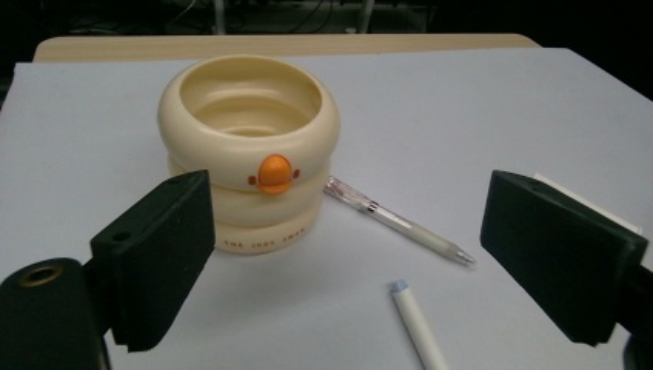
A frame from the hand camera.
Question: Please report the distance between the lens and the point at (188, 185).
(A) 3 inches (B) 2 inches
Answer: A

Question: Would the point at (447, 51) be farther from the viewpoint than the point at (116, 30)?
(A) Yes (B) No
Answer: B

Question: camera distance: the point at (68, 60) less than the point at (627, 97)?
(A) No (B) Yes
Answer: B

